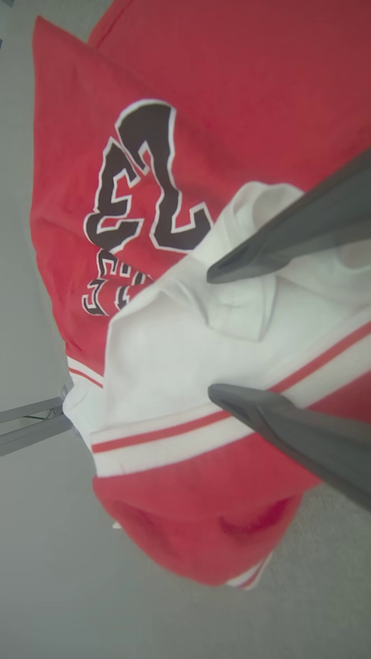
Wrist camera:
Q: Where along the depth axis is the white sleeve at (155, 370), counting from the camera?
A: 112 mm
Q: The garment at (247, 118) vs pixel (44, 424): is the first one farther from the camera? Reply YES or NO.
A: NO
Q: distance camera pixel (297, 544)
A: 121 mm
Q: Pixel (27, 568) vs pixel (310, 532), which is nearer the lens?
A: Pixel (310, 532)
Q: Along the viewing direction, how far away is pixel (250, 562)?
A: 91 mm
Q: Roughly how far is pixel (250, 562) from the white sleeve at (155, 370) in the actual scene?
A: 82 mm
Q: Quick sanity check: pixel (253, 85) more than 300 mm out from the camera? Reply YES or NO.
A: NO
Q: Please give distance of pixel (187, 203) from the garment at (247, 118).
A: 46 mm
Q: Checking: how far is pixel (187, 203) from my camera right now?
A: 135 mm
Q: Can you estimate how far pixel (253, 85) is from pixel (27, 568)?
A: 621 mm
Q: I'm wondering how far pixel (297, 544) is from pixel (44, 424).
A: 506 mm
